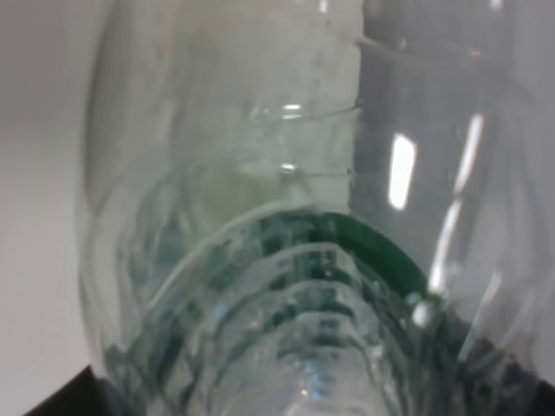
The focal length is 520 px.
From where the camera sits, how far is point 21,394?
0.724 ft

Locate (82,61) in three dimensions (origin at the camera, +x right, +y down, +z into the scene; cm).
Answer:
(-8.6, -6.7, 23.6)

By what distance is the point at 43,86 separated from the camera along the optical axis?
0.733 feet

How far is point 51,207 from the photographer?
228 millimetres

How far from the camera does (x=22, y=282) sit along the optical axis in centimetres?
21.9

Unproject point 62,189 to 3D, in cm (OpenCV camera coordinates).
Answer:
(-9.4, -1.0, 23.1)

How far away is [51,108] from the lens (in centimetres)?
22.6

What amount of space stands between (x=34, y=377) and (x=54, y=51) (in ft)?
0.46

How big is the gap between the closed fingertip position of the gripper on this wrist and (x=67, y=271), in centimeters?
15.0

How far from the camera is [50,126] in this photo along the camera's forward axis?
226 millimetres

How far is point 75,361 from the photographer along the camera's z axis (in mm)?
239

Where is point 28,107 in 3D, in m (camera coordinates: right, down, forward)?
(-0.102, -0.043, 0.219)

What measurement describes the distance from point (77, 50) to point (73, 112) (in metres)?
0.03

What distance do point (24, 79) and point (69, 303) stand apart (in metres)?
0.10

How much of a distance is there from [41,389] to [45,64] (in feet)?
0.46

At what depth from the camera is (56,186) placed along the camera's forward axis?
22.9 cm

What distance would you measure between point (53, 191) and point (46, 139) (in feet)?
0.07

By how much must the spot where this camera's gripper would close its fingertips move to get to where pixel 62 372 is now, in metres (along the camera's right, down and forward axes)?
(-0.099, 0.041, 0.115)

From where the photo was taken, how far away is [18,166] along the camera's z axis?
21.7 centimetres

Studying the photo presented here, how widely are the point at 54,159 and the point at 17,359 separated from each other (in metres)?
0.09
